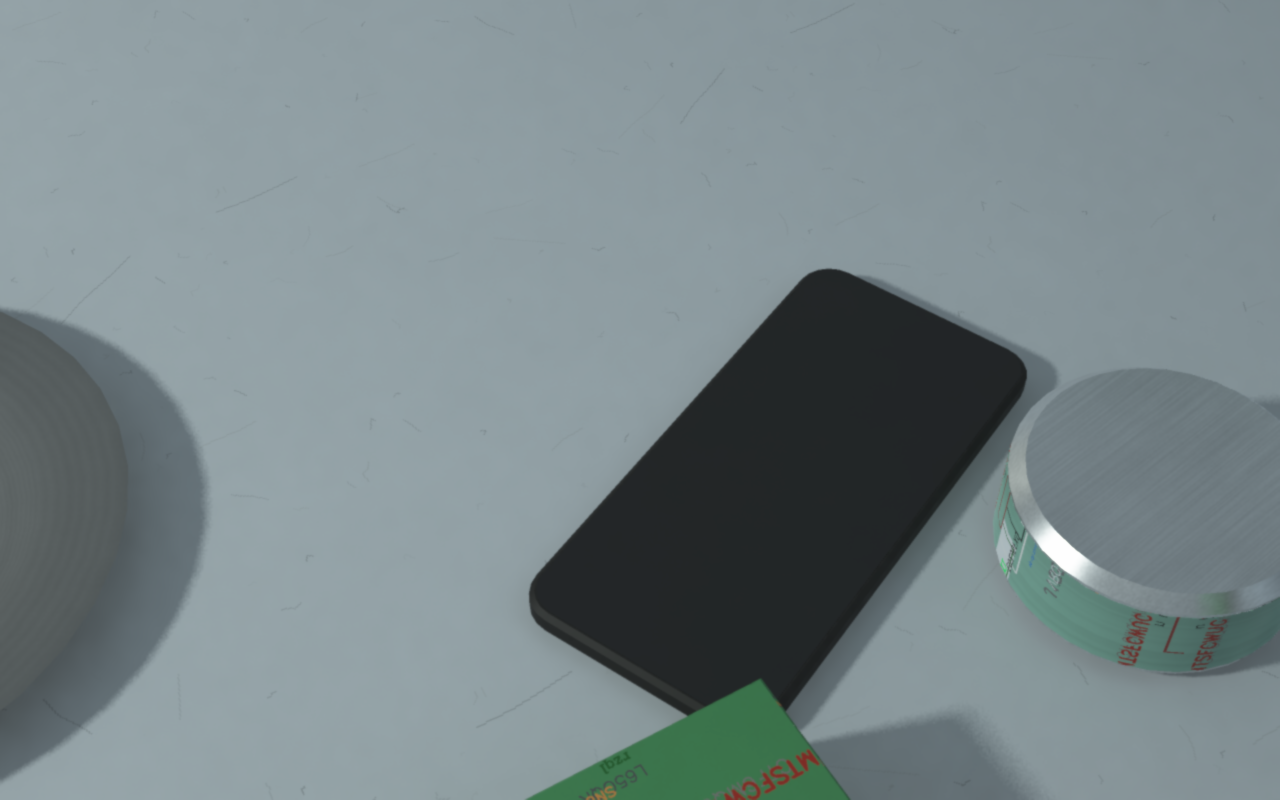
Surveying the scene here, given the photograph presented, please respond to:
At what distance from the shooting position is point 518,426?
561 millimetres

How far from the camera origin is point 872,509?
53.2 cm

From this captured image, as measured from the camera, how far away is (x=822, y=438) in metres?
0.55

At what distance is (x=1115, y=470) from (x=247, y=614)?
0.781 ft

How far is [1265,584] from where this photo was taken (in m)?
0.48

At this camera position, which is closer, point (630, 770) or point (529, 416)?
point (630, 770)

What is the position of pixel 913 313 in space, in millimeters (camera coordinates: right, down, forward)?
(84, -27, 582)

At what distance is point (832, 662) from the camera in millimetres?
509

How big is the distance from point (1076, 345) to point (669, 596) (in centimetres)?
16.2

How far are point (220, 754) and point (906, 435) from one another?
0.21m

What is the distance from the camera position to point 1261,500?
1.647ft

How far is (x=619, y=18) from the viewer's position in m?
0.69

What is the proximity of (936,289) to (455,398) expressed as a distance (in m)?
0.16

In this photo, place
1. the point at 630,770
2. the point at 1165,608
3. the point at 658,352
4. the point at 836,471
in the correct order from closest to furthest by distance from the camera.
the point at 630,770 → the point at 1165,608 → the point at 836,471 → the point at 658,352

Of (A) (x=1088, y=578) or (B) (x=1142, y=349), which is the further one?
(B) (x=1142, y=349)

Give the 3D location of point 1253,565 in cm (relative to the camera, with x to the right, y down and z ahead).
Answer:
(15.8, 4.3, 48.8)

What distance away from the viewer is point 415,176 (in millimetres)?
632
